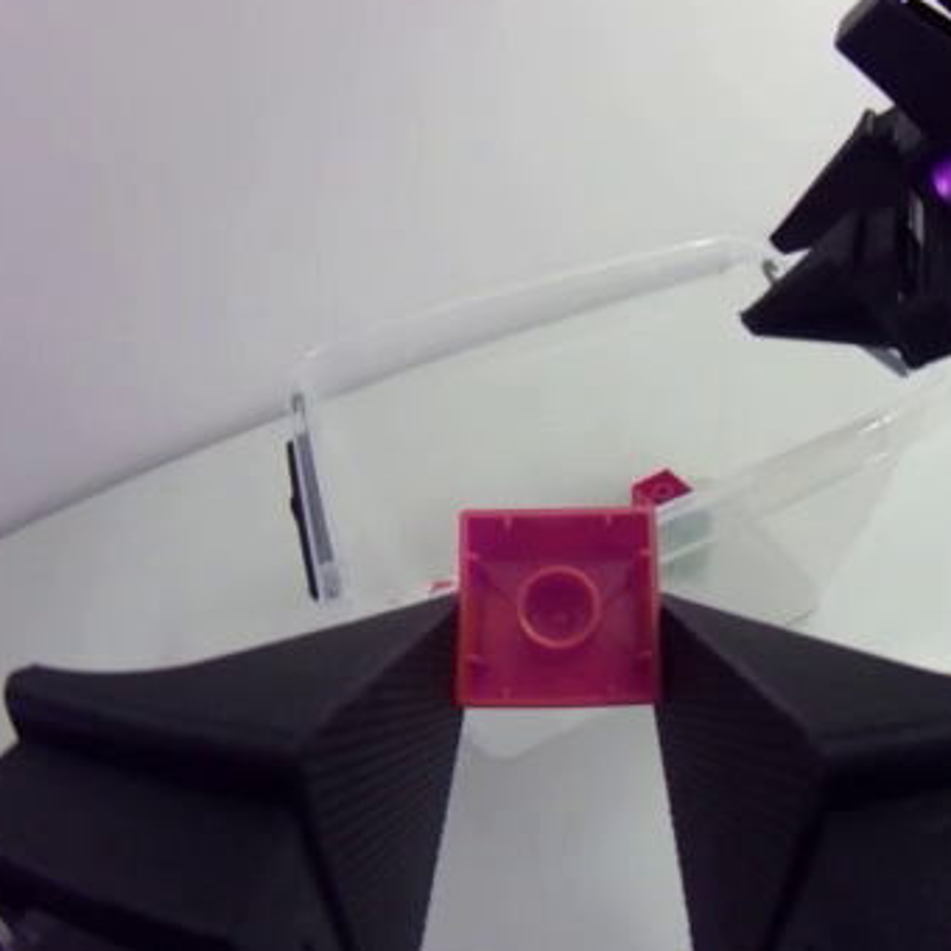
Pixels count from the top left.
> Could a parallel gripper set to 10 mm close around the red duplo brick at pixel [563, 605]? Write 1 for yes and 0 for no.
0
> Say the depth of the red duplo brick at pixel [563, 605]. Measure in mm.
about 98 mm
